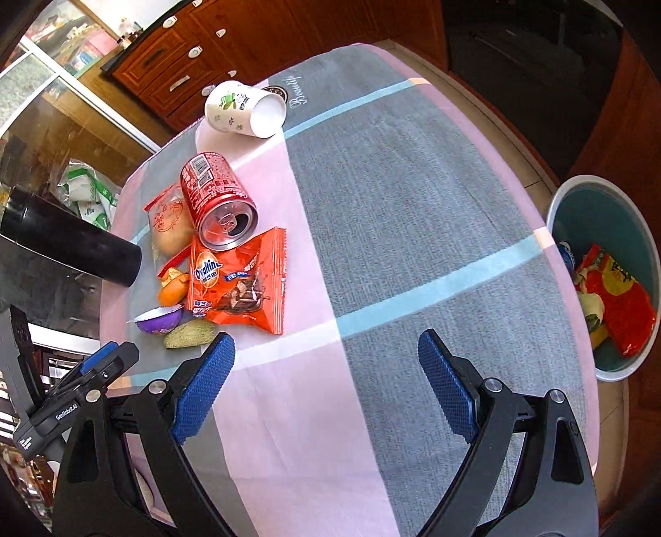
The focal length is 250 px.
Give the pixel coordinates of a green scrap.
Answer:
(190, 333)

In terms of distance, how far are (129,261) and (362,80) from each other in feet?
1.255

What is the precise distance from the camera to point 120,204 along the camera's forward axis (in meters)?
0.388

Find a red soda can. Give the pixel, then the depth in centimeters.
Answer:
(217, 200), 18.2 centimeters

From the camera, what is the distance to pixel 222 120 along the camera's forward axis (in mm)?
243

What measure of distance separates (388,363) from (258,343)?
0.101 meters

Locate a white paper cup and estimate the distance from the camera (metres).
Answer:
(243,108), 0.220 metres

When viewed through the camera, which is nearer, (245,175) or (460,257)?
(460,257)

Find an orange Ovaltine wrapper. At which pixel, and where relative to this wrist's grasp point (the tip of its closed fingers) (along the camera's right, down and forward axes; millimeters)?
(239,281), offset (-67, -25, 57)

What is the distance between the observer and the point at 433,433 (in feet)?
0.418

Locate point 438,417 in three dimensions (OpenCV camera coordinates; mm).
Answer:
(71, 96, 130)

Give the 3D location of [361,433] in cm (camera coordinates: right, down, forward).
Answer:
(2.3, 11.2, 14.3)

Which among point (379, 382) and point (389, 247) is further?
point (389, 247)

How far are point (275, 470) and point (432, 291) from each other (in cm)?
18.3

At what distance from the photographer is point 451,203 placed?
16.8 cm

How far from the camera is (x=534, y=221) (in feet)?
0.454

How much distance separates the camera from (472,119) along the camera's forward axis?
701 millimetres

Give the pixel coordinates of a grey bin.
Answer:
(553,207)

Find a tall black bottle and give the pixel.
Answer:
(70, 244)

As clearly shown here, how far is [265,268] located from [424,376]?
13.4cm

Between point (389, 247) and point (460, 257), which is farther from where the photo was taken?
point (389, 247)

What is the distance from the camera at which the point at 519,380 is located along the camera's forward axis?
116 millimetres

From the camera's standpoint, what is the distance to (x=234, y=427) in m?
0.174
